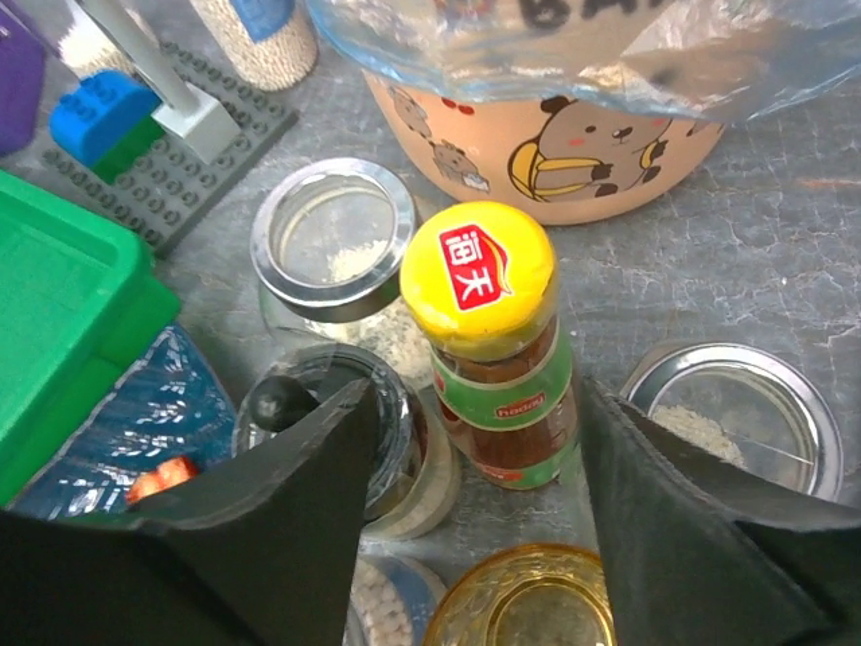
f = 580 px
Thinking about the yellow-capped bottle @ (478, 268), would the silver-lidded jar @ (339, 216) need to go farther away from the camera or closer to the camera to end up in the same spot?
Closer
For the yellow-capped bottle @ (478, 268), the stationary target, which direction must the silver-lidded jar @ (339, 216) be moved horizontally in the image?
Right
